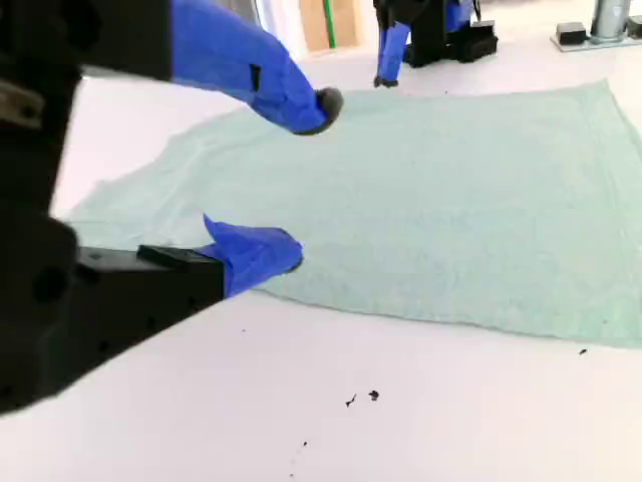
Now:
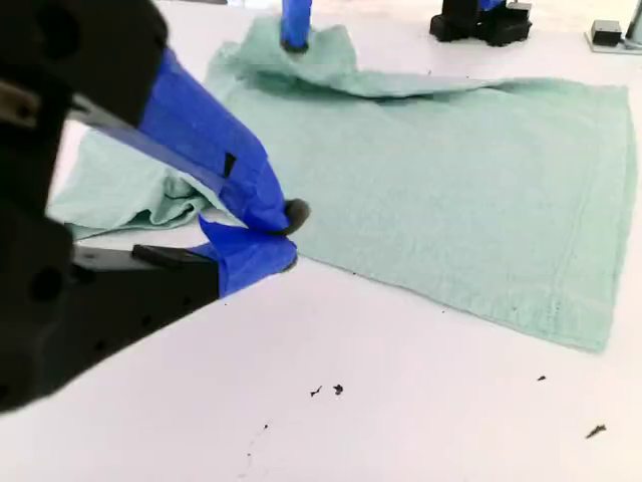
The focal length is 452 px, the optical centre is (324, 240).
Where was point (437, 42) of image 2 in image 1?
[411, 68]
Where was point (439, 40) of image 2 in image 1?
[412, 66]
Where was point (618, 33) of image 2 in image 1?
[582, 31]
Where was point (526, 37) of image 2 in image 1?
[495, 50]
